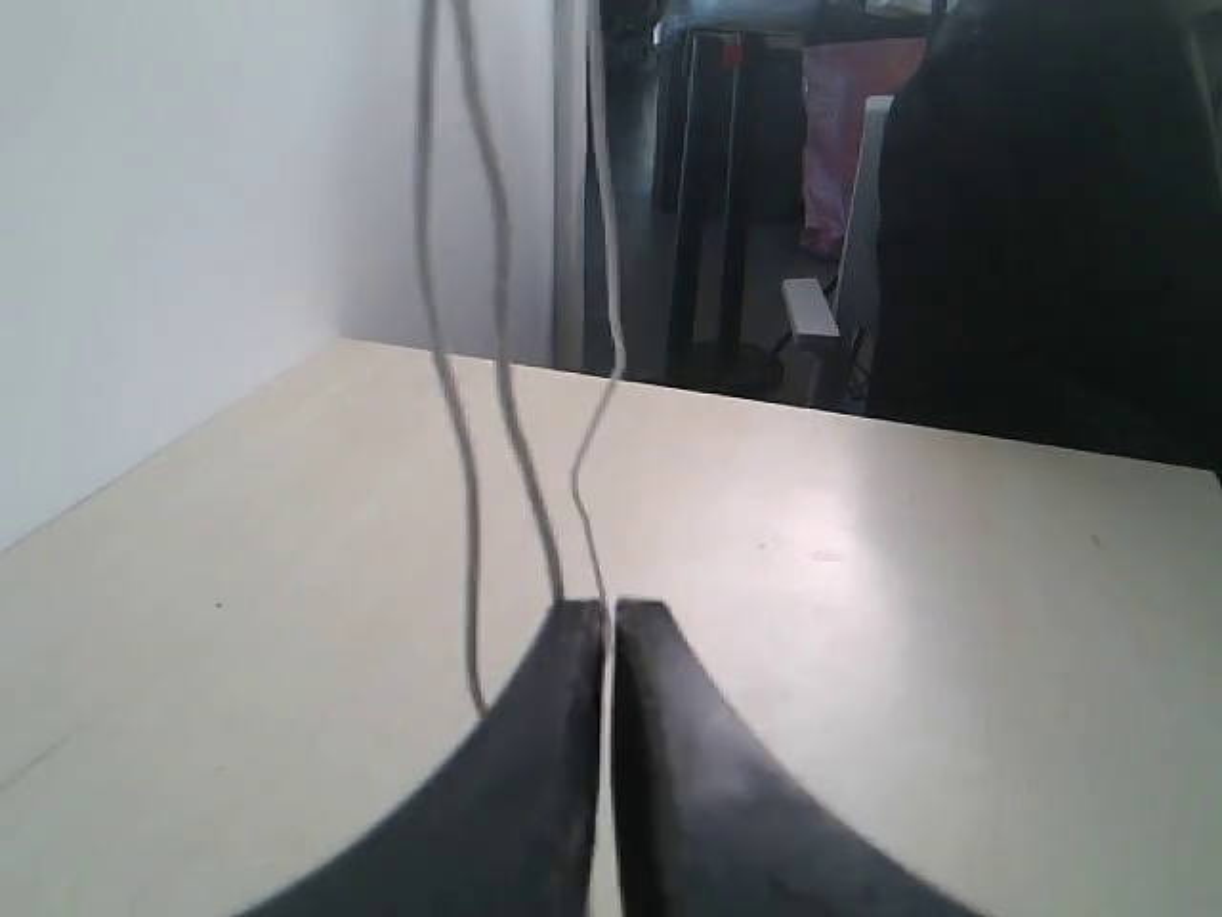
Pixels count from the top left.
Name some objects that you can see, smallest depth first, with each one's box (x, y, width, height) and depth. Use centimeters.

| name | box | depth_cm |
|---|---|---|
| black office chair | [867, 0, 355, 470] | 76.6 |
| red bag | [802, 38, 122, 222] | 311.5 |

